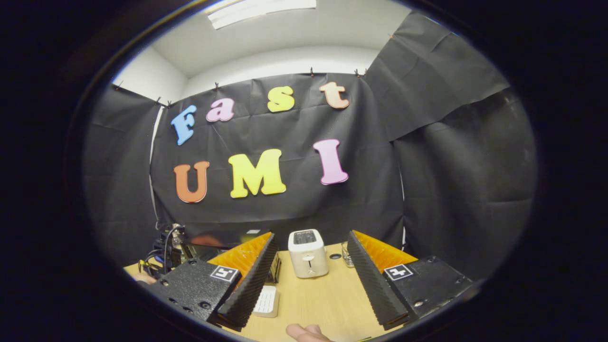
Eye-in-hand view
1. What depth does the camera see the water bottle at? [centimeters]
not found
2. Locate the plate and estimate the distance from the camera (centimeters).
not in this picture
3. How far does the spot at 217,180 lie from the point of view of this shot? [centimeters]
approximately 87.7 cm
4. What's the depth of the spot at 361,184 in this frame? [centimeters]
approximately 90.1 cm
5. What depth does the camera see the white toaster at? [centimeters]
approximately 45.9 cm
